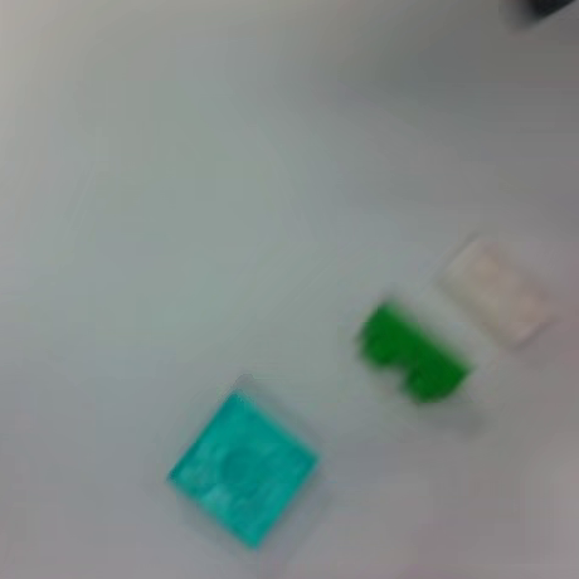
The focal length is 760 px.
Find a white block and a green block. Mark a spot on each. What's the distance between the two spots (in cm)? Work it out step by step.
White block: pixel (497, 292), depth ≈ 23.4 cm
Green block: pixel (412, 355), depth ≈ 22.3 cm
Gap in the image plane ≈ 3.4 cm
Depth gap = 23.4 - 22.3 = 1.1 cm
Total distance = √(gap in the image plane² + depth gap²) = √(3.4² + 1.1²) = 3.6 cm
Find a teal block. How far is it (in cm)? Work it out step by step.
Location: (242, 467)
Edges: (208, 514), (280, 424)
Apparent span = √((280 - 208)² + (514 - 424)²) = 115 px
Physical span ≈ 3.3 cm
Distance from the camera = focal length × physical span / apparent span = 760 × 3.3 / 115 = 21.8 cm
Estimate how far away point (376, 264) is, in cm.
24.3
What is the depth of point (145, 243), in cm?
24.9
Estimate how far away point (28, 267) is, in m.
0.25
